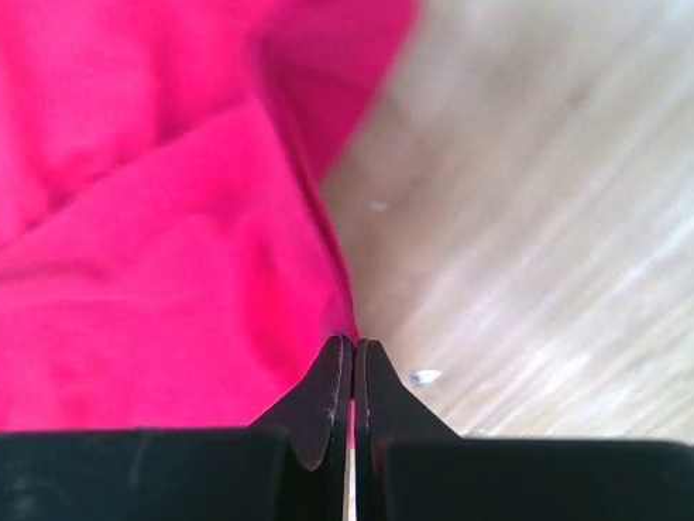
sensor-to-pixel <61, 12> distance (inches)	9.1
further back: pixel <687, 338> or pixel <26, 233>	pixel <26, 233>
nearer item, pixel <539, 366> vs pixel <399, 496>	pixel <399, 496>
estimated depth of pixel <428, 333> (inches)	9.5
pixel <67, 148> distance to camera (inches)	10.2
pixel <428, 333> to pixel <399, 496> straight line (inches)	8.3
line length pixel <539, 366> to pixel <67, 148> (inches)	9.1
